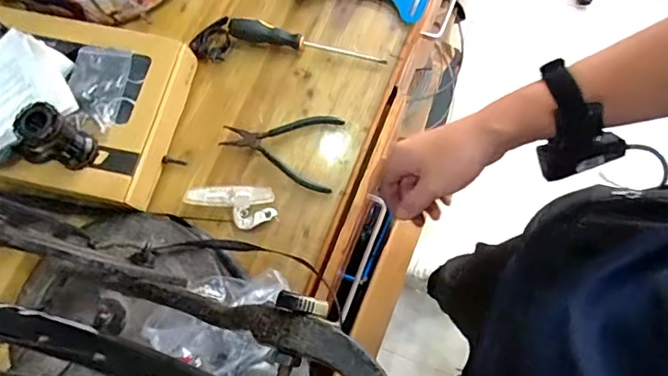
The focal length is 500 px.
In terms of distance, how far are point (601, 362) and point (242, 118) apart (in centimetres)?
52.5

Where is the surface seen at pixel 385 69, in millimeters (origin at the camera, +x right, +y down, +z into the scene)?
(72, -166, 691)

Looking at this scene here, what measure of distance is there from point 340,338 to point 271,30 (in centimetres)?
52.1

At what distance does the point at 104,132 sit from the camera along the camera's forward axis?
63.3 centimetres

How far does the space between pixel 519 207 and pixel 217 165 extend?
2.515 feet

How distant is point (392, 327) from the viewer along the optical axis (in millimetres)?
1326

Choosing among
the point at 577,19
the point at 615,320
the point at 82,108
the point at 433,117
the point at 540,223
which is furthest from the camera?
the point at 577,19

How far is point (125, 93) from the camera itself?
0.646m

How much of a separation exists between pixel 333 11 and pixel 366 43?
70 millimetres

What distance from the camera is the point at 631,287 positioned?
31.2 cm

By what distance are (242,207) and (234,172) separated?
0.055 m

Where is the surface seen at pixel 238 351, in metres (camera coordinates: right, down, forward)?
(-0.100, 0.171, 0.544)

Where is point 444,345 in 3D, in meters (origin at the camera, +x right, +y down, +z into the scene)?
(0.288, 0.409, 1.323)

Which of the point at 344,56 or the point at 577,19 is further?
the point at 577,19

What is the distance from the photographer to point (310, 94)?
694mm

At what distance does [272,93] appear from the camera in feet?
2.275

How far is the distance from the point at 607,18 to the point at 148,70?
5.232ft

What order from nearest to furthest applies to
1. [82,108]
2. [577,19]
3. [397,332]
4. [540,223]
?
[540,223] → [82,108] → [397,332] → [577,19]

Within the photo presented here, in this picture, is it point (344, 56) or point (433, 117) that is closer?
point (344, 56)

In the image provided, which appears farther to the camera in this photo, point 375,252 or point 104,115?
point 375,252

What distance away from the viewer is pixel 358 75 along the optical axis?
27.27 inches

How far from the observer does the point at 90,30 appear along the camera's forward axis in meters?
0.655

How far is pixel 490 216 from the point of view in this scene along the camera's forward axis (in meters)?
1.199
